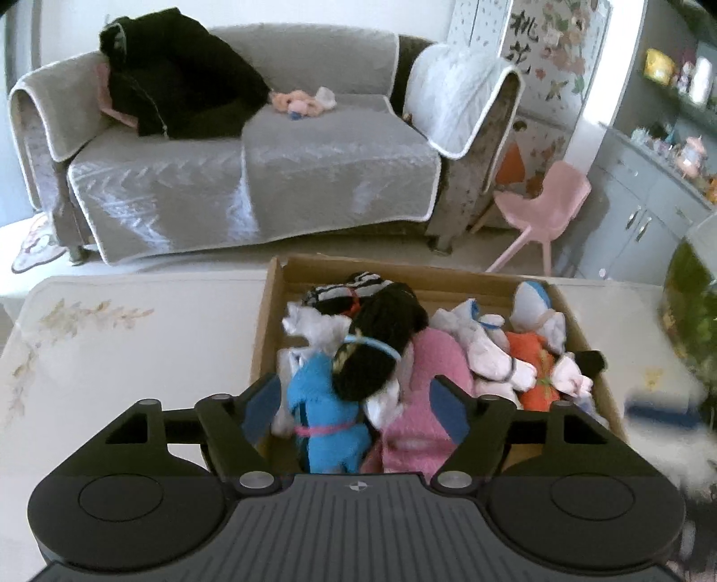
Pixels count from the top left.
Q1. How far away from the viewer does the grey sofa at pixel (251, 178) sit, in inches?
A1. 33.1

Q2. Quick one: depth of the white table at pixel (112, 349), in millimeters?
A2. 265

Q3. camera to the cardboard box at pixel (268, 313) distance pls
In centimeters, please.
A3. 26.5

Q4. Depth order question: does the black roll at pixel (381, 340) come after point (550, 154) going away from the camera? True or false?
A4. false

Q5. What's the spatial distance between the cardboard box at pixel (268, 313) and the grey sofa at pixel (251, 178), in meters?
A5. 0.713

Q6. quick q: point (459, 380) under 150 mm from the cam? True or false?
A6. false

